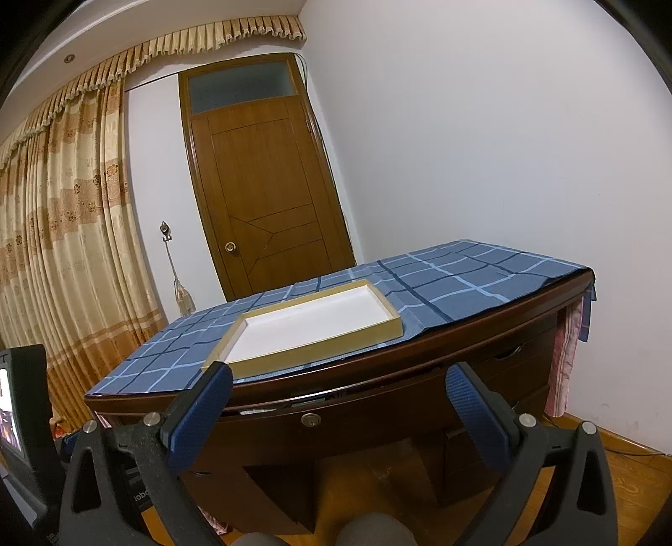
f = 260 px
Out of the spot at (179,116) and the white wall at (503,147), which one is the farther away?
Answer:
spot at (179,116)
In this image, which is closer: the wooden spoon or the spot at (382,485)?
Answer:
Not in frame.
